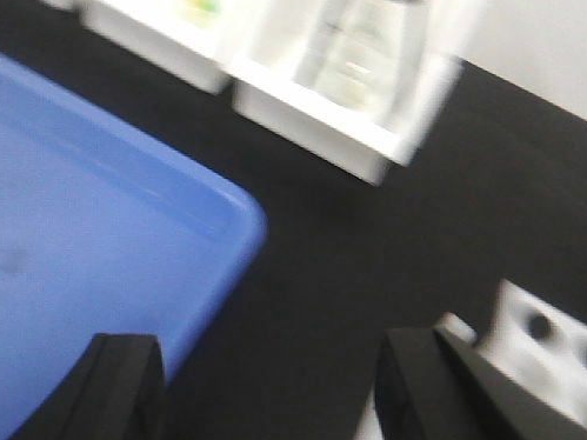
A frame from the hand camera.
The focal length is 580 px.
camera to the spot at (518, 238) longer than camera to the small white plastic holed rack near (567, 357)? Yes
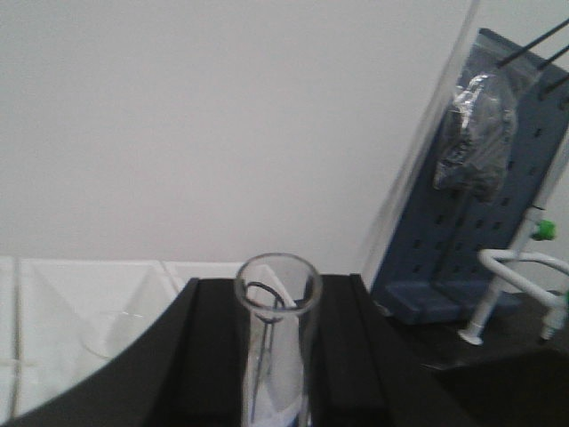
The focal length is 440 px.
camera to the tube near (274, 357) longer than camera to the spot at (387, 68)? No
